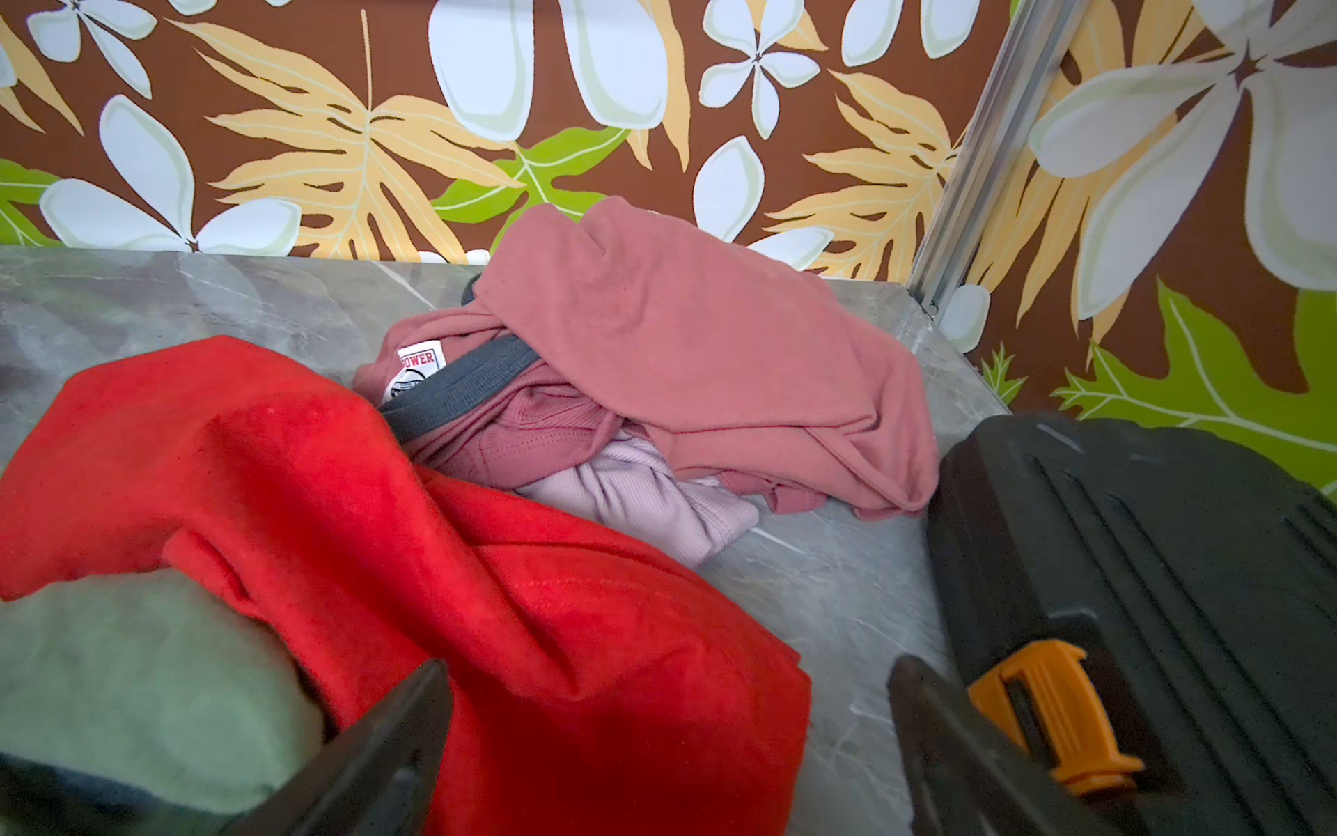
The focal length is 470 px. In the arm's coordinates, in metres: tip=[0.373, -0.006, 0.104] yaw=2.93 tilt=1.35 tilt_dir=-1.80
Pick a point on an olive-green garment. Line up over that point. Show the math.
Olive-green garment: at (150, 692)
Where the gripper would land: (652, 766)
Error right in the image ≈ -0.113 m
Error up in the image ≈ 0.004 m
Image right, in the arm's axes = (cos(yaw), sin(yaw)) = (cos(2.93), sin(2.93)) = (-0.978, 0.210)
Image up, in the arm's axes = (-sin(yaw), cos(yaw)) = (-0.210, -0.978)
Move = error right · image right + error up · image up = -0.113 · (-0.978, 0.210) + 0.004 · (-0.210, -0.978) = (0.110, -0.028) m
Goal = tip + move = (0.373, -0.006) + (0.110, -0.028) = (0.483, -0.034) m
Distance to move = √(0.110² + (-0.028)²) = 0.114 m
Lined up before the move (within 0.02 m)? 0.114 ≥ 0.02, so no
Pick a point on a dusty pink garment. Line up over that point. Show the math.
Dusty pink garment: at (540, 428)
Where the gripper would land: (652, 766)
Error right in the image ≈ -0.054 m
Error up in the image ≈ 0.128 m
Image right, in the arm's axes = (cos(yaw), sin(yaw)) = (cos(2.93), sin(2.93)) = (-0.978, 0.210)
Image up, in the arm's axes = (-sin(yaw), cos(yaw)) = (-0.210, -0.978)
Move = error right · image right + error up · image up = -0.054 · (-0.978, 0.210) + 0.128 · (-0.210, -0.978) = (0.026, -0.137) m
Goal = tip + move = (0.373, -0.006) + (0.026, -0.137) = (0.399, -0.143) m
Distance to move = √(0.026² + (-0.137)²) = 0.139 m
Lined up before the move (within 0.02 m)? 0.139 ≥ 0.02, so no
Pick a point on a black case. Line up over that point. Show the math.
Black case: at (1139, 544)
Where the gripper would land: (652, 766)
Error right in the image ≈ 0.169 m
Error up in the image ≈ 0.058 m
Image right, in the arm's axes = (cos(yaw), sin(yaw)) = (cos(2.93), sin(2.93)) = (-0.978, 0.210)
Image up, in the arm's axes = (-sin(yaw), cos(yaw)) = (-0.210, -0.978)
Move = error right · image right + error up · image up = 0.169 · (-0.978, 0.210) + 0.058 · (-0.210, -0.978) = (-0.177, -0.021) m
Goal = tip + move = (0.373, -0.006) + (-0.177, -0.021) = (0.196, -0.027) m
Distance to move = √((-0.177)² + (-0.021)²) = 0.178 m
Lined up before the move (within 0.02 m)? 0.178 ≥ 0.02, so no
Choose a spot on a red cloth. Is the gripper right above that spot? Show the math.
Red cloth: at (202, 460)
Where the gripper would land: (652, 766)
Error right in the image ≈ -0.134 m
Error up in the image ≈ 0.059 m
Image right, in the arm's axes = (cos(yaw), sin(yaw)) = (cos(2.93), sin(2.93)) = (-0.978, 0.210)
Image up, in the arm's axes = (-sin(yaw), cos(yaw)) = (-0.210, -0.978)
Move = error right · image right + error up · image up = -0.134 · (-0.978, 0.210) + 0.059 · (-0.210, -0.978) = (0.119, -0.086) m
Goal = tip + move = (0.373, -0.006) + (0.119, -0.086) = (0.492, -0.092) m
Distance to move = √(0.119² + (-0.086)²) = 0.147 m
Lined up (within 0.02 m)? 0.147 ≥ 0.02, so no
